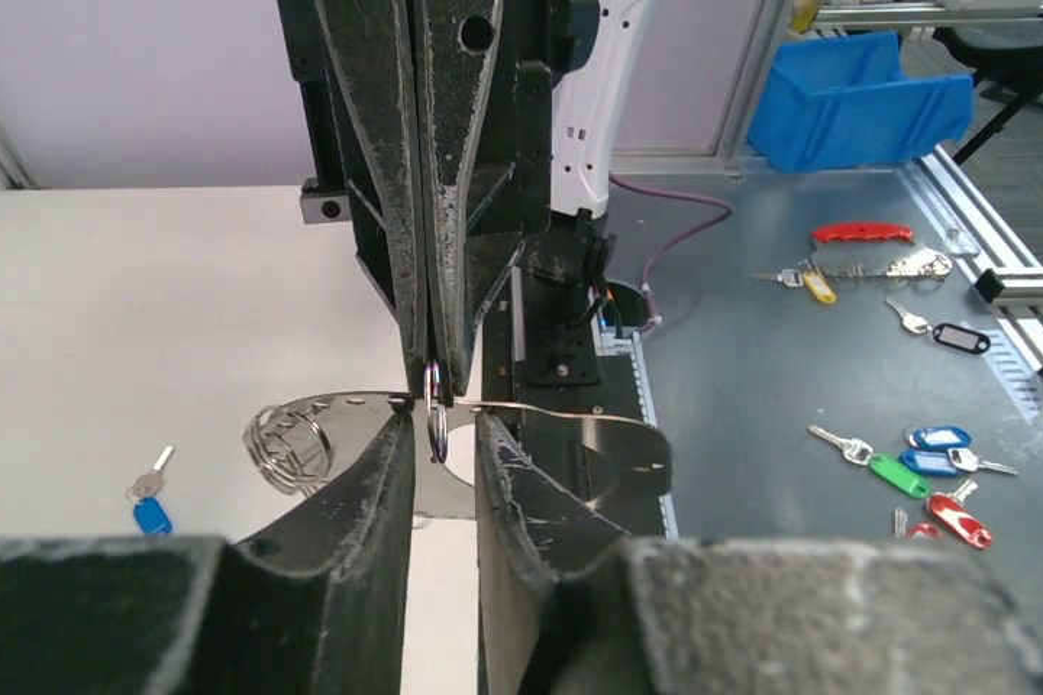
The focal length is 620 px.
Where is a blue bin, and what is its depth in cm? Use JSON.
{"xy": [849, 115], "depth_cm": 74.7}
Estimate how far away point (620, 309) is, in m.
0.67
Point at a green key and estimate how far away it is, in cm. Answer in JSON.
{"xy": [887, 466], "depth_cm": 53.4}
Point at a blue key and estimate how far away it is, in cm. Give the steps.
Position in the image: (926, 462)
Edge pixels: (904, 463), (952, 463)
Size in pixels = 952 - 904 = 48 px
Actual size: about 3.9 cm
Depth = focal length * actual size / size in pixels = 620 * 3.9 / 48 = 50.4 cm
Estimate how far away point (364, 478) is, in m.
0.10
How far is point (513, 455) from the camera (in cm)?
11.4
